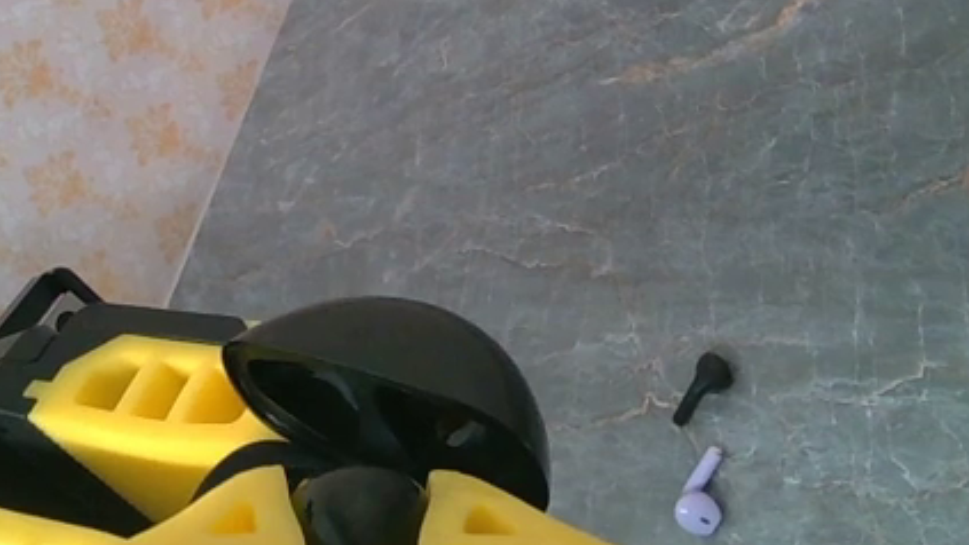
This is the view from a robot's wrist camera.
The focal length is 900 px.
Prompt: To push the black earbud at [367, 543] away from the lilac earbud at [699, 493], should I put my hand on the right or left side of the black earbud at [367, 543], as seen from the camera?
(1) right (2) left
Response: 1

Prompt: Measuring horizontal pixel position from the image's left edge, is the black earbud at [367, 543] nearer to that edge than the lilac earbud at [699, 493]?
(1) no (2) yes
Response: 2

Prompt: To touch the lilac earbud at [699, 493], would the camera have to travel farther than the black earbud at [367, 543] is from it?
(1) yes (2) no
Response: 1

